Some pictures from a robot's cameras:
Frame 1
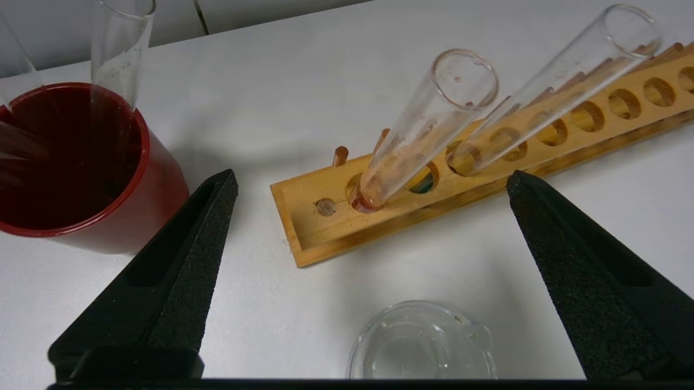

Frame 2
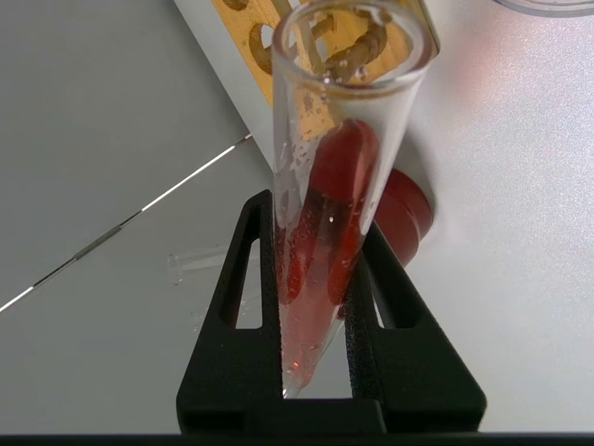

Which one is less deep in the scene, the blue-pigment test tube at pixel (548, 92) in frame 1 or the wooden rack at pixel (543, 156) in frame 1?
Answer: The blue-pigment test tube
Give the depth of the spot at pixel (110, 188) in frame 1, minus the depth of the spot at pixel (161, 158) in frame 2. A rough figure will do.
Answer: -13 centimetres
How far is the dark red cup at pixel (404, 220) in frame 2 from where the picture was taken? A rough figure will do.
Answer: 27 centimetres
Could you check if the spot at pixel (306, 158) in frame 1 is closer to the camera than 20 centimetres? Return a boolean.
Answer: False
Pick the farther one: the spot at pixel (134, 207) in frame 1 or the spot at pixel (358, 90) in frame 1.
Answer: The spot at pixel (358, 90) in frame 1
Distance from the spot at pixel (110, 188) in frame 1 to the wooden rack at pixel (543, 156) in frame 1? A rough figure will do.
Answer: 27 centimetres
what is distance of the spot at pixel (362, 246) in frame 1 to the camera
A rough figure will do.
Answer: 26 centimetres
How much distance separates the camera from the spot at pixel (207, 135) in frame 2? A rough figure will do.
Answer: 38 centimetres
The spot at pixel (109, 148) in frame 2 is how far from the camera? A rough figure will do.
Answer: 33 centimetres
